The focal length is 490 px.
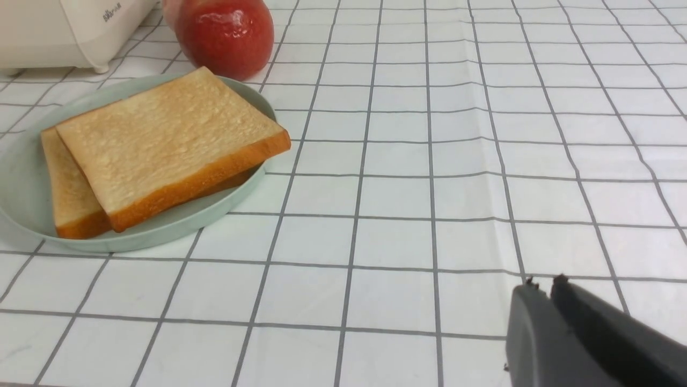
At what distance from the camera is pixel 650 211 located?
28.6 centimetres

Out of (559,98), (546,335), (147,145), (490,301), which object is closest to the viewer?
(546,335)

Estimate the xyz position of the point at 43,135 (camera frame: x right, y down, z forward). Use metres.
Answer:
(-0.211, -0.046, 0.332)

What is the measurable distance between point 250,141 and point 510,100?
8.14 inches

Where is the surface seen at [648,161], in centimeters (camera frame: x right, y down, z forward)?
(19.2, -2.6, 31.8)

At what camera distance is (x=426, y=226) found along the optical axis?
0.291m

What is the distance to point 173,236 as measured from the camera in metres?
0.295

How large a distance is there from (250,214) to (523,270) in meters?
0.166

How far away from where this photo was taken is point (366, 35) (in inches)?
19.09

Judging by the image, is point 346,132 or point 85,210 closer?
point 85,210

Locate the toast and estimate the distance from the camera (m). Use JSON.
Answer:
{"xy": [161, 136], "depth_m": 0.313}

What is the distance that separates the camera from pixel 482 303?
9.78 inches

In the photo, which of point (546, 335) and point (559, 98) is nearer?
point (546, 335)

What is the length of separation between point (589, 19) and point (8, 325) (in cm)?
52.1

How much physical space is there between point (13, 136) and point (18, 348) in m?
0.220

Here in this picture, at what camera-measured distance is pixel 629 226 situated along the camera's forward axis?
0.278 meters

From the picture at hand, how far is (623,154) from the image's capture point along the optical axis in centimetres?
32.4

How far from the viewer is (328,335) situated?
9.59 inches
